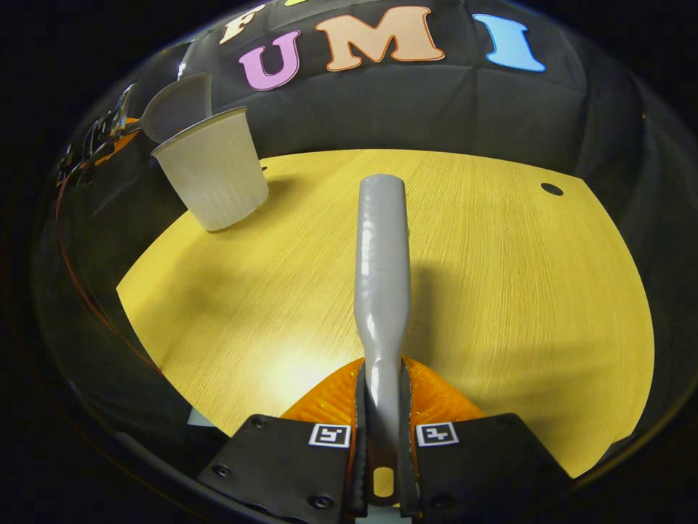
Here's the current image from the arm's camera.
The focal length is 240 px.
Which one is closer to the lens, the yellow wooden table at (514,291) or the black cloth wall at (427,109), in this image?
the yellow wooden table
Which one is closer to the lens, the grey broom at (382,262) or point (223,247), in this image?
the grey broom at (382,262)
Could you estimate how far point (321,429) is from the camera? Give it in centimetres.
about 6.0 centimetres
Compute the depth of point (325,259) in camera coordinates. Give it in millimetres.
about 245 millimetres
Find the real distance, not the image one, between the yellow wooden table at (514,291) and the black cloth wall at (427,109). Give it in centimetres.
about 46.0 centimetres
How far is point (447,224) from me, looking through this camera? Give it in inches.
about 9.8 inches
